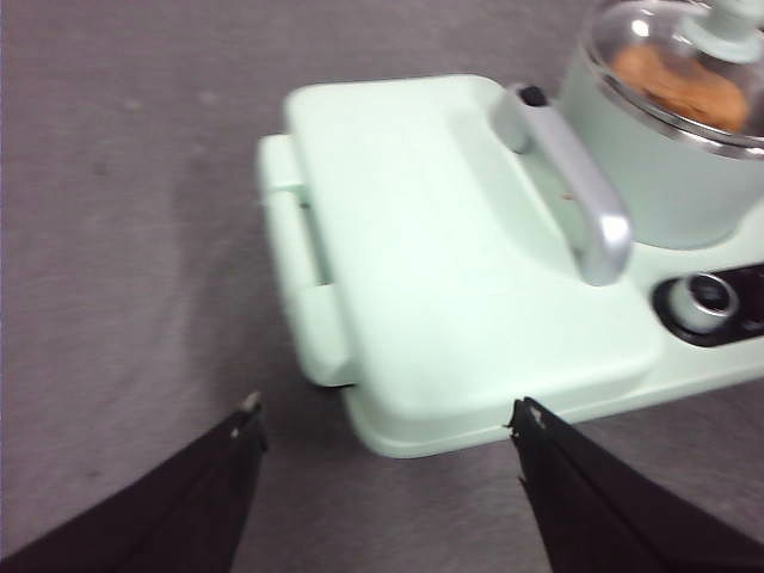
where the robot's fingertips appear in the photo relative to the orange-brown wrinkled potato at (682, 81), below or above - below
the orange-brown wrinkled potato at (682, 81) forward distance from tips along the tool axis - 11in
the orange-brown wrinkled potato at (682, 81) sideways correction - 8in right
